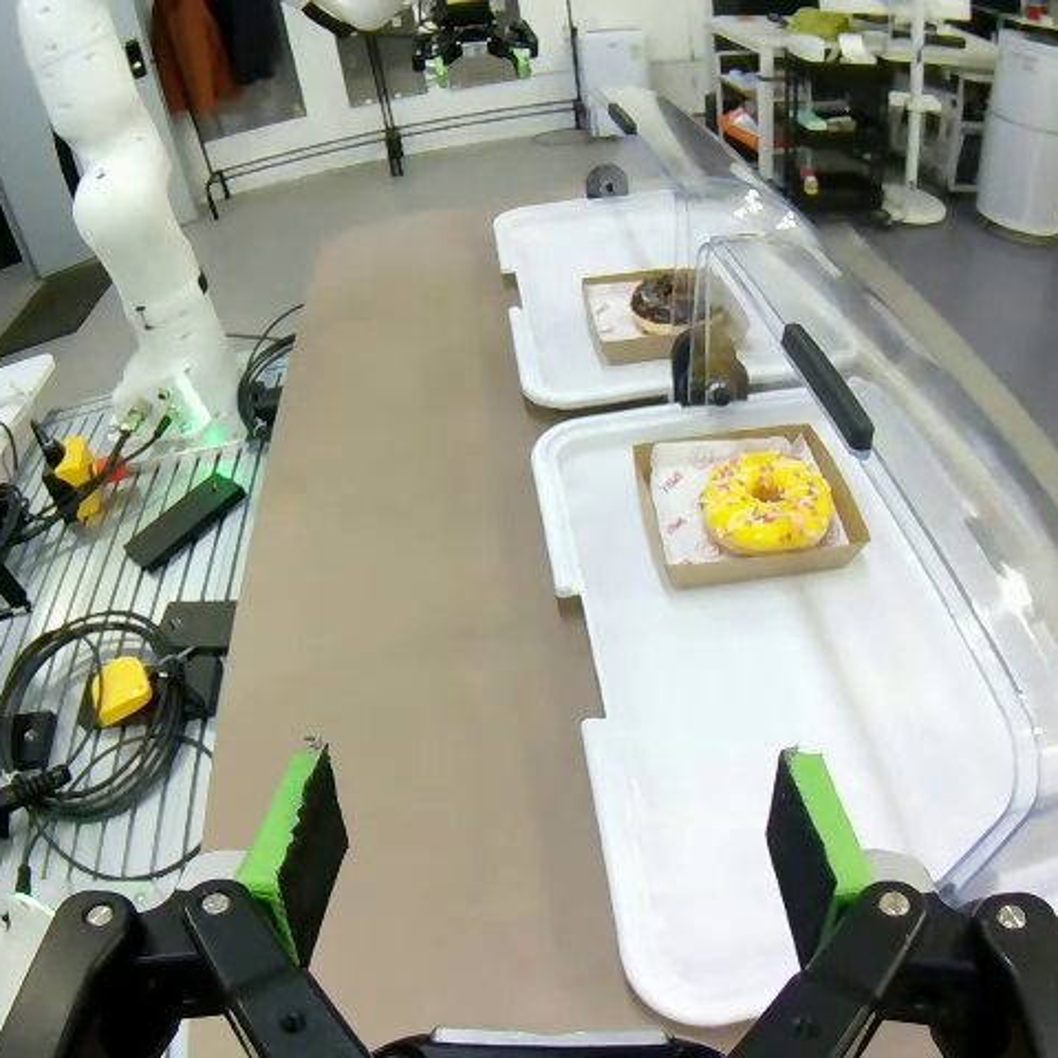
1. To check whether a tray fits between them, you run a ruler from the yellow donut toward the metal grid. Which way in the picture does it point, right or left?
left
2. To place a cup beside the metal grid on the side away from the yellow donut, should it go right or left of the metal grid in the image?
left
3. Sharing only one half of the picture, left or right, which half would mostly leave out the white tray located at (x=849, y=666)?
left
